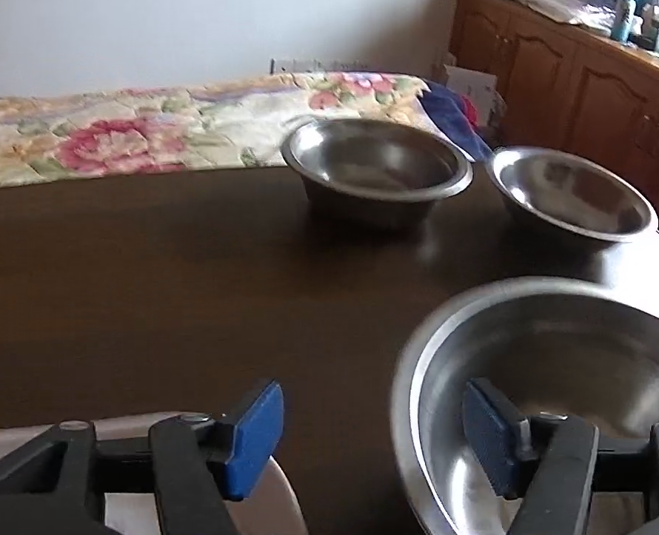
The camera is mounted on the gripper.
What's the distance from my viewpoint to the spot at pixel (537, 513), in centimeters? 6.5
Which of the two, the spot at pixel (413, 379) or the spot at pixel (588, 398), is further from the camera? spot at pixel (588, 398)
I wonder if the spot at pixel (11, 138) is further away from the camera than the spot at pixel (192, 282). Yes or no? yes
